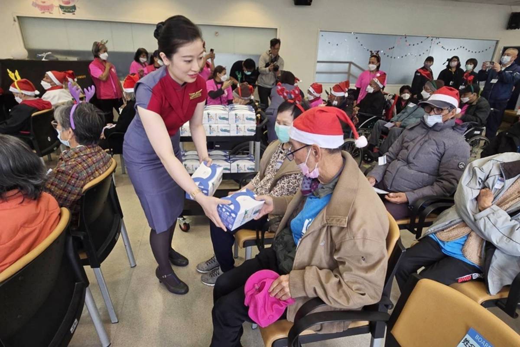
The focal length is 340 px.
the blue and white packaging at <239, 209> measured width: 0.18m
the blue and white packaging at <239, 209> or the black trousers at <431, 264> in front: the blue and white packaging
